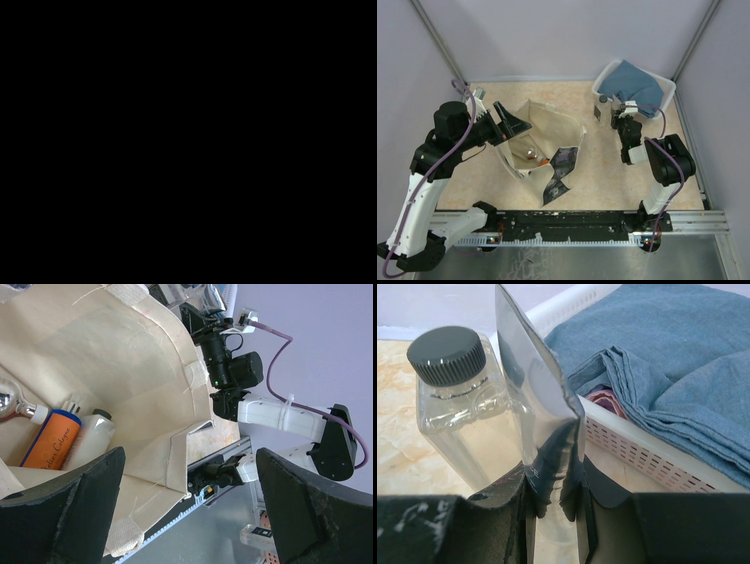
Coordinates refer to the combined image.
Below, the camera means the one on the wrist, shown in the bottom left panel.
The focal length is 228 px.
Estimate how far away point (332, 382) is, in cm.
70.7
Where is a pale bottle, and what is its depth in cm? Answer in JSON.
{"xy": [93, 433], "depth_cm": 39.9}
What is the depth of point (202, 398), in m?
0.355
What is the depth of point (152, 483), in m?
0.289
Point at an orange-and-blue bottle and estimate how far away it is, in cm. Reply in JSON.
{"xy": [53, 444], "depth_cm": 36.1}
